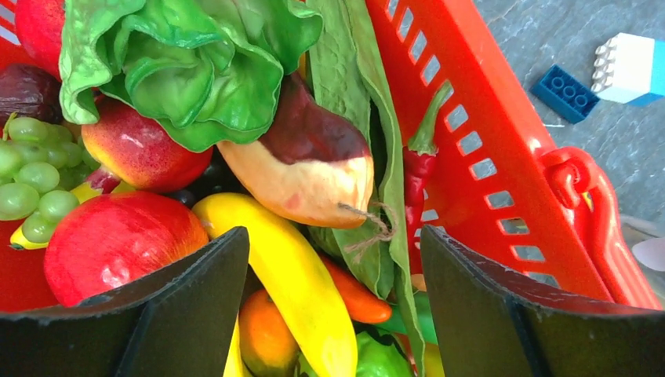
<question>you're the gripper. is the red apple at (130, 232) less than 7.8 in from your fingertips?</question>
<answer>yes</answer>
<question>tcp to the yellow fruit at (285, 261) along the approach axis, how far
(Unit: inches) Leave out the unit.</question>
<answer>0.5</answer>
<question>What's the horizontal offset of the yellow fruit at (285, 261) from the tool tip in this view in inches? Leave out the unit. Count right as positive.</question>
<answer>-1.1</answer>
